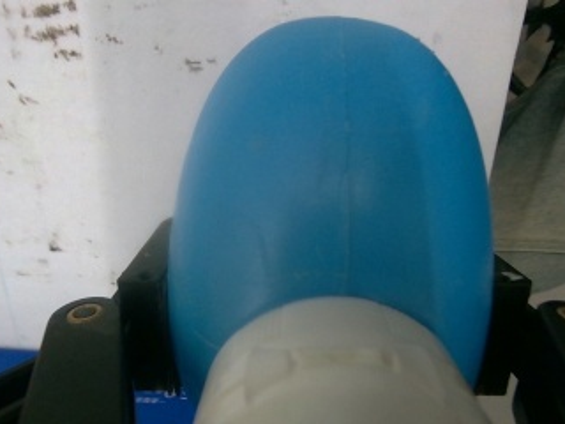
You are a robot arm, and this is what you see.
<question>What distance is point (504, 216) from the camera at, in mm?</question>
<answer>Around 323 mm</answer>
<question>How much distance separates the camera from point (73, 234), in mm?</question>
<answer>Around 233 mm</answer>
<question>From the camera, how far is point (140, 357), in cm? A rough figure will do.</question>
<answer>Around 8 cm</answer>
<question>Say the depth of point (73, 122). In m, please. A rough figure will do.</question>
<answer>Around 0.21 m</answer>
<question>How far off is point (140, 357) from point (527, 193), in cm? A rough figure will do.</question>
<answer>Around 34 cm</answer>
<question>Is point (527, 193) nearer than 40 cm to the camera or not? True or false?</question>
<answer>True</answer>
